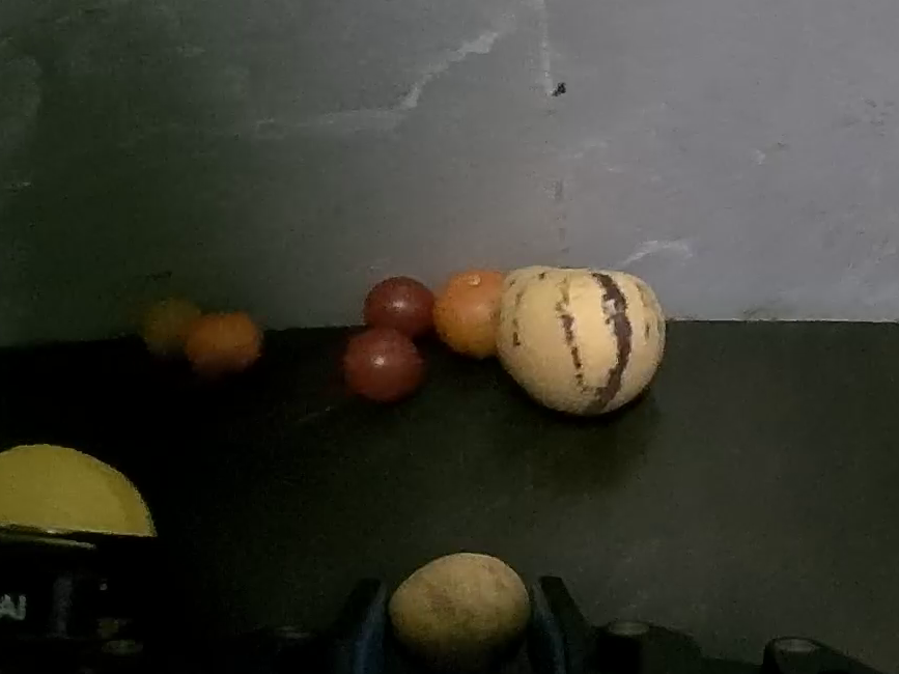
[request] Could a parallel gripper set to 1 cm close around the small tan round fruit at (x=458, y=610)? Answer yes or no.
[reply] No
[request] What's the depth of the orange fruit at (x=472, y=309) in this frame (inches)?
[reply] About 10 in
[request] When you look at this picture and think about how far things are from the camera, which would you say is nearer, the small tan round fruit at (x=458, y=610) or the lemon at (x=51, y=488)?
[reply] The small tan round fruit
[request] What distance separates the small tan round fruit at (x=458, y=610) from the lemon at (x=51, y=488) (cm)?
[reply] About 10 cm
